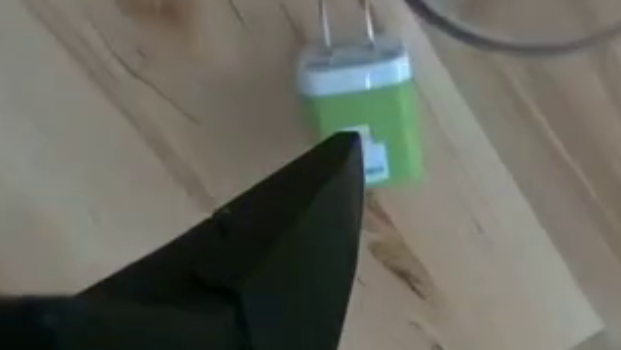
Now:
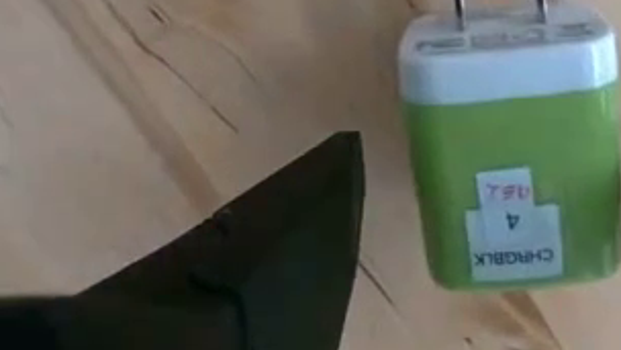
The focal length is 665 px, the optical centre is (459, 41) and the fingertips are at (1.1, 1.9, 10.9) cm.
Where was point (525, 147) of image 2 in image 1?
[366, 115]
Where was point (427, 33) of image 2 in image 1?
[311, 57]
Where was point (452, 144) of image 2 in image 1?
[327, 116]
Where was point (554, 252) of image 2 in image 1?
[384, 168]
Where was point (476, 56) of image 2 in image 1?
[338, 69]
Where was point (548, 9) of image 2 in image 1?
[375, 41]
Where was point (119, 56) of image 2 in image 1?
[118, 81]
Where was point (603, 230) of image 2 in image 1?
[410, 156]
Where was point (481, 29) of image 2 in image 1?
[340, 54]
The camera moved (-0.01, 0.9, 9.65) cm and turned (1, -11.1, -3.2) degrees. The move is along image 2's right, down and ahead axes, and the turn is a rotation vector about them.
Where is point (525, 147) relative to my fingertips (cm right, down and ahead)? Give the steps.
Match in image 1: (366, 115)
Lens distortion: small
With the camera's turn undone = (366, 115) rotated by (-1, 11.1, 3.2) degrees = (491, 124)
Shift in x = 491 − 525 = -34 px
Pixels from centre = 491 − 459 = 32 px
Depth = (focal length × move right − pixels from centre × move ahead) / shift = (665 × (-0.01) − 32 × 9.65) / (-34) = (-6.65 − 308.8) / (-34) = -315.45 / (-34) = 9.3 cm
Right of the camera = (x − centre x) × depth / focal length = (525 − 459) × 9.3 / 665 = 0.9 cm
Down from the camera = (y − centre y) × depth / focal length = (147 − 41) × 9.3 / 665 = 1.5 cm
From the fingertips = (right, down, depth) − fingertips = (0.9, 1.5, 9.3) − (1.1, 1.9, 10.9) = (-0.2, -0.4, -1.6) cm
Between the fingers? yes
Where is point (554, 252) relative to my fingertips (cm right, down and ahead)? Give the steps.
Match in image 1: (384, 168)
Lens distortion: small
With the camera's turn undone = (384, 168) rotated by (-1, 11.1, 3.2) degrees = (506, 179)
Shift in y = 179 − 252 = -73 px
Pixels from centre = 179 − 41 = 138 px
Depth = (focal length × move down − pixels from centre × move ahead) / shift = (665 × 0.9 − 138 × 9.65) / (-73) = (598.5 − 1331.7) / (-73) = -733.2 / (-73) = 10.0 cm
Right of the camera = (x − centre x) × depth / focal length = (554 − 459) × 10.0 / 665 = 1.4 cm
Down from the camera = (y − centre y) × depth / focal length = (252 − 41) × 10.0 / 665 = 3.2 cm
From the fingertips = (right, down, depth) − fingertips = (1.4, 3.2, 10.0) − (1.1, 1.9, 10.9) = (0.3, 1.3, -0.9) cm
Between the fingers? yes
